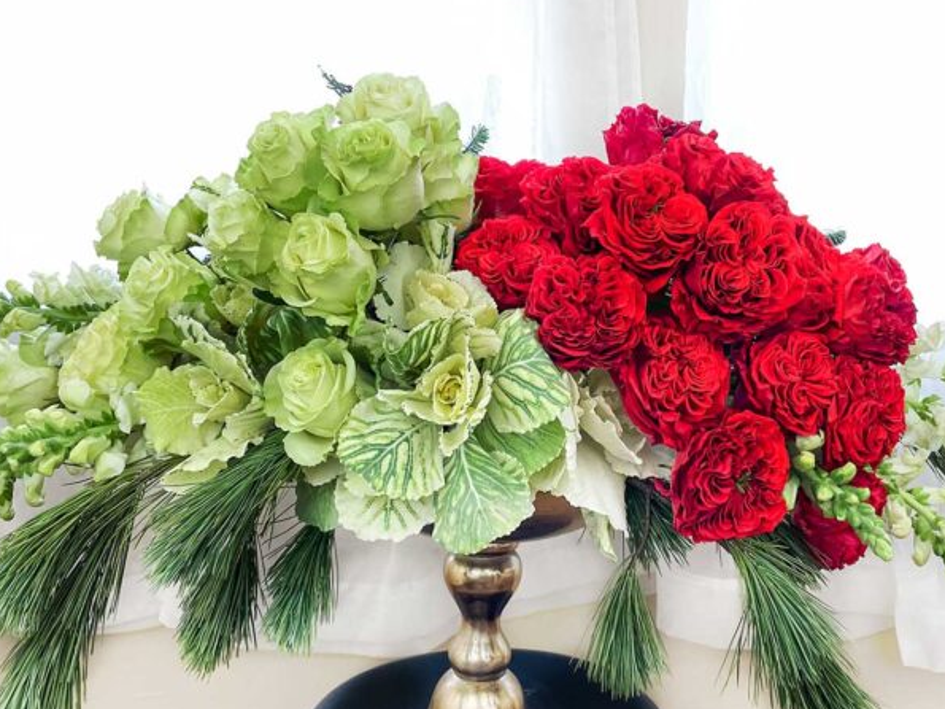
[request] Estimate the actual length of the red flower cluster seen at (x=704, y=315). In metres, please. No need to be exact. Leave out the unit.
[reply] 0.39
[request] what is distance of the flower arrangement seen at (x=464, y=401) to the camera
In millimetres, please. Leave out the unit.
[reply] 1143
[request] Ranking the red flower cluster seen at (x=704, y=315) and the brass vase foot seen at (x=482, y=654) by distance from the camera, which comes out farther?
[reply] brass vase foot
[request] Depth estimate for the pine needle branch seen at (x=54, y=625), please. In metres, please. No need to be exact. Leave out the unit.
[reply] 1.23
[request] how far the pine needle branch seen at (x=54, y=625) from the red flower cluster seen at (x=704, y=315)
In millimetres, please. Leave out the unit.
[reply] 566
